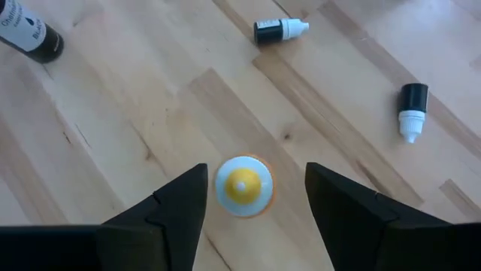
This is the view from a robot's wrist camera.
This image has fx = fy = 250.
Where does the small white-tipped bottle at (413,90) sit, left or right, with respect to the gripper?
That's right.
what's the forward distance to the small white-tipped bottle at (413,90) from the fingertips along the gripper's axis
Approximately 100 millimeters.
